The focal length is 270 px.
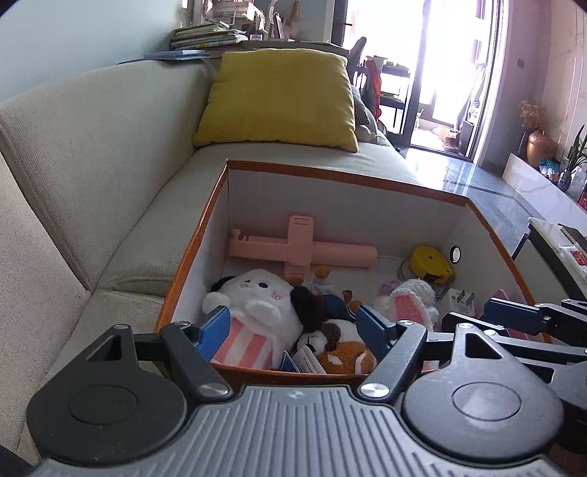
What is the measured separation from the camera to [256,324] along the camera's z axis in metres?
0.21

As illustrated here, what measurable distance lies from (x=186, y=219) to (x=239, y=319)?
28.0 cm

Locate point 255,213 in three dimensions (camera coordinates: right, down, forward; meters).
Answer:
(-0.051, -0.042, 0.328)

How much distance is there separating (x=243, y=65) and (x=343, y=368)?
0.82 meters

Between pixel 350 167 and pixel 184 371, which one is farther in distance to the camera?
pixel 350 167

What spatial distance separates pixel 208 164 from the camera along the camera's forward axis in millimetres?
614

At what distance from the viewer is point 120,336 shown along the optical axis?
8.0 cm

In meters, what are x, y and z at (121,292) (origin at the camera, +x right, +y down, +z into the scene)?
(-0.236, 0.060, 0.310)

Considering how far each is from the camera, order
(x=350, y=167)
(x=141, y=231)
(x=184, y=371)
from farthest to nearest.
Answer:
1. (x=350, y=167)
2. (x=141, y=231)
3. (x=184, y=371)

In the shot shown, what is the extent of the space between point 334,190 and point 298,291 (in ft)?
0.42

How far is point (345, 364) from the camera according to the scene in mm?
208

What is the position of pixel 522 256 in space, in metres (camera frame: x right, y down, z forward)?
(0.621, 0.022, 0.562)

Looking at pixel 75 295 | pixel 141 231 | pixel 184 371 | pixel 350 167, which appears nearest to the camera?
pixel 184 371

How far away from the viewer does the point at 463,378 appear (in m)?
0.06

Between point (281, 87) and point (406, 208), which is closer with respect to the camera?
point (406, 208)

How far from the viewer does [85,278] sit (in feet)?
1.03

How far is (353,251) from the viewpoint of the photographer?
328 mm

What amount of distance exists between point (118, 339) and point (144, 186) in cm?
49.3

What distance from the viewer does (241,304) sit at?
0.22m

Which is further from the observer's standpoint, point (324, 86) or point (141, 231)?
point (324, 86)

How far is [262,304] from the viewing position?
220 mm

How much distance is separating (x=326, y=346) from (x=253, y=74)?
29.75 inches

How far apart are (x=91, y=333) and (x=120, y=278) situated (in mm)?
91
